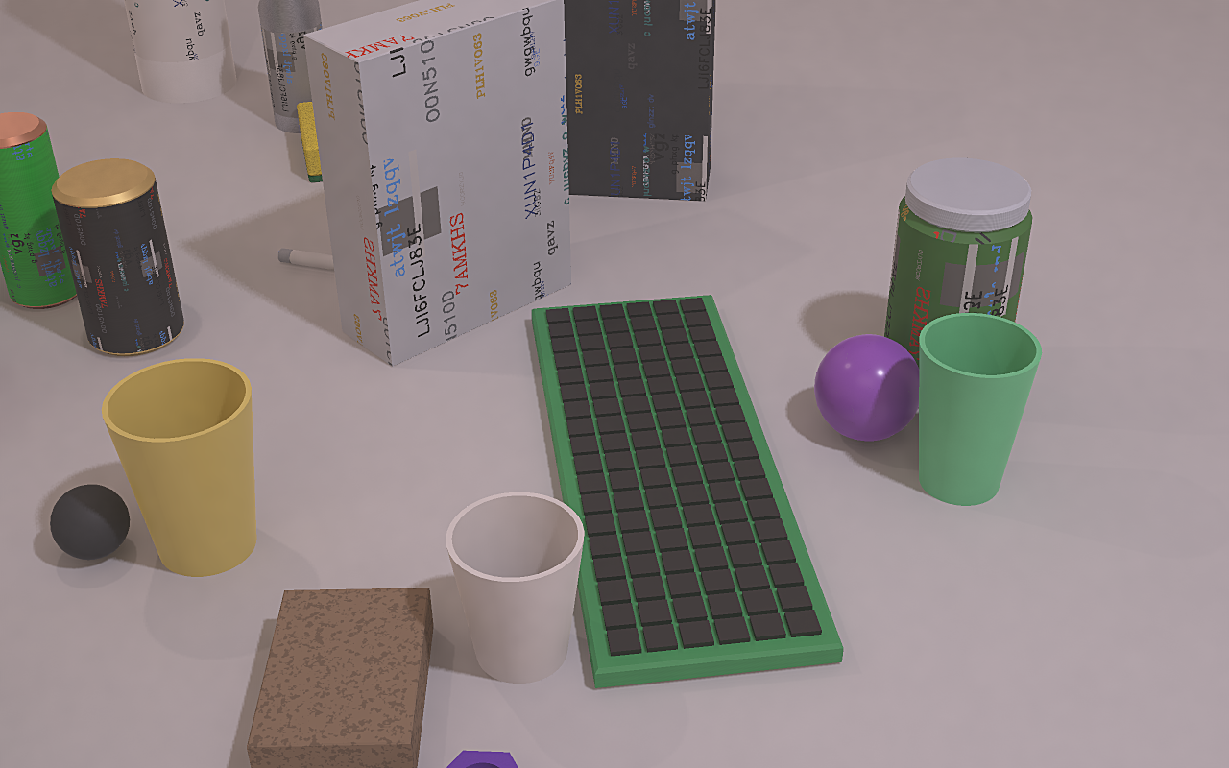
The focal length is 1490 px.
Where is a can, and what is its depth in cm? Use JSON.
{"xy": [119, 255], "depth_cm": 97.8}
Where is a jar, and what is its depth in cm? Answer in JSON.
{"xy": [957, 246], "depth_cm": 89.2}
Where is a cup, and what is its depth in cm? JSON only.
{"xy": [520, 608], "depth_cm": 72.7}
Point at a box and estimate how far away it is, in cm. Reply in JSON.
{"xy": [443, 166], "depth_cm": 96.7}
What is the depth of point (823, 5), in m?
1.576
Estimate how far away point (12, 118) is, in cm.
102.9
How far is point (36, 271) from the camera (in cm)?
105.5
